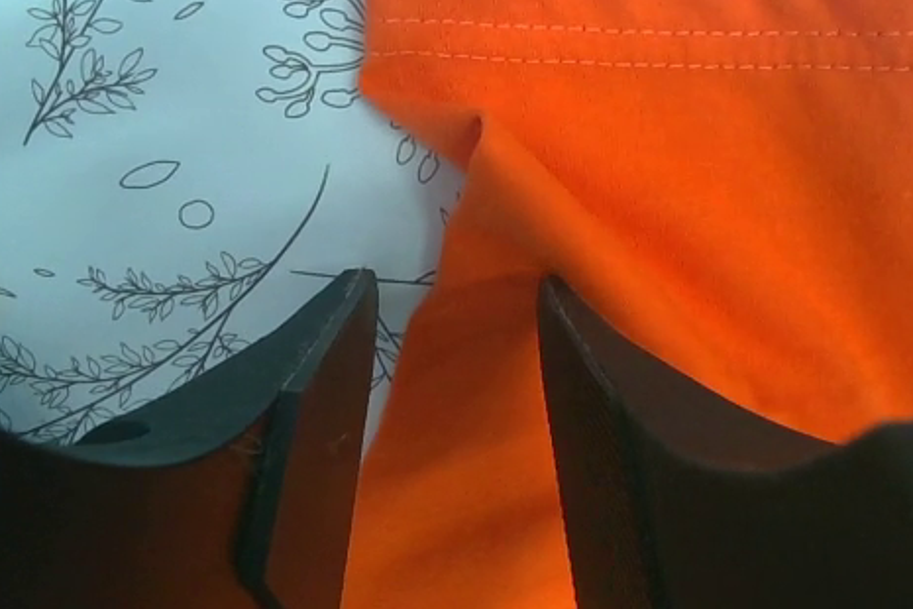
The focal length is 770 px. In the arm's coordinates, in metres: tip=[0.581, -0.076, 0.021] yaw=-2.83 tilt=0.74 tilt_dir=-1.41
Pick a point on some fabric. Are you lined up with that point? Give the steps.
Fabric: pixel (798, 167)
Spot straight below the gripper: (450, 288)
Offset right in the image: about 0.068 m
Offset up in the image: about 0.023 m
Image right, in the arm's axes = (cos(yaw), sin(yaw)) = (cos(-2.83), sin(-2.83)) = (-0.952, -0.307)
Image up, in the arm's axes = (-sin(yaw), cos(yaw)) = (0.307, -0.952)
Move = offset right * image right + offset up * image up = 0.068 * (-0.952, -0.307) + 0.023 * (0.307, -0.952) = (-0.058, -0.043) m
Target = tip + move = (0.581, -0.076) + (-0.058, -0.043) = (0.523, -0.119) m
Distance to move = sqrt((-0.058)^2 + (-0.043)^2) = 0.072 m
Lined up (within 0.02 m)? 0.072 >= 0.02, so no
